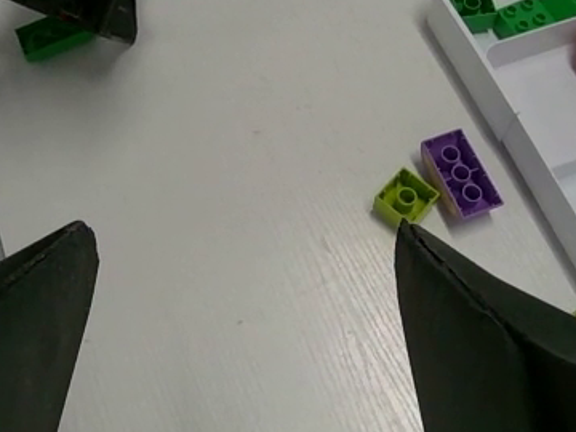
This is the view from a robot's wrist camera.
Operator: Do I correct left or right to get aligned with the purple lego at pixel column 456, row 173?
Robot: right
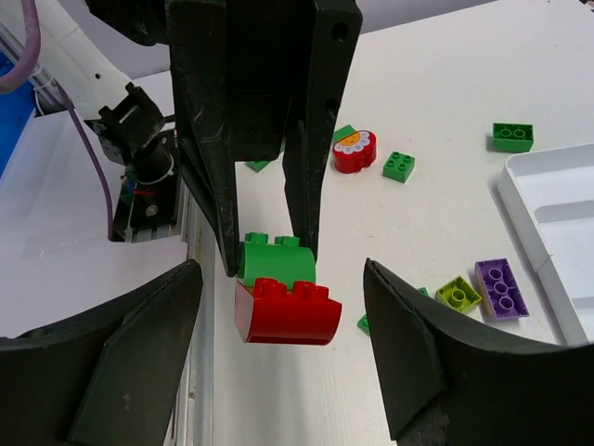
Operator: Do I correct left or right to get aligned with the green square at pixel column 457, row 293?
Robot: right
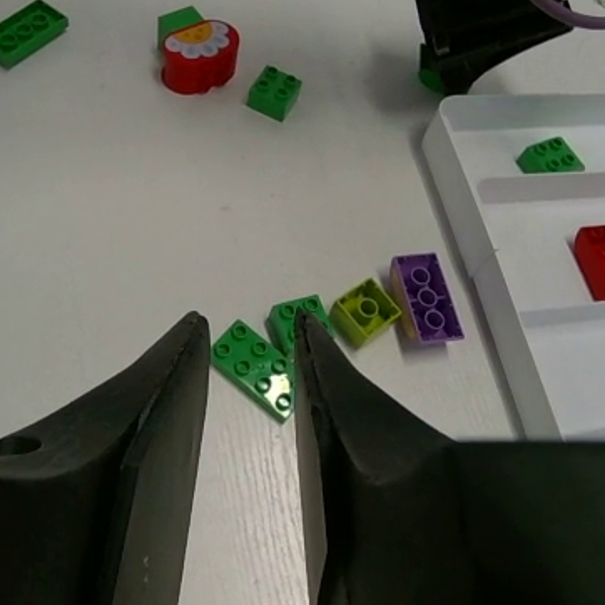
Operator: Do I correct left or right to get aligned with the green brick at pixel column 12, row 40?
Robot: left
